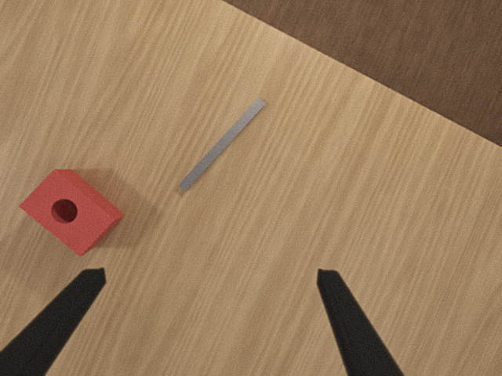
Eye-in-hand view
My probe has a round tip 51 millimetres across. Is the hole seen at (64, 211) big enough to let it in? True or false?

false

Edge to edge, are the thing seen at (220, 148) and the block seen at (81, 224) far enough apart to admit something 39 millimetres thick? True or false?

true

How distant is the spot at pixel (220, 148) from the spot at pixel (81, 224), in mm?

171

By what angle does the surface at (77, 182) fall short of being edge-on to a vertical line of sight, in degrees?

1

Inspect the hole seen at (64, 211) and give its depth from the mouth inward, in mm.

28

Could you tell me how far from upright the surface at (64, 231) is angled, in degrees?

90

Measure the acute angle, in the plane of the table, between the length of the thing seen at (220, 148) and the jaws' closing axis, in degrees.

48

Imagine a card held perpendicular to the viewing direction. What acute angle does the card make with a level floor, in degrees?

8

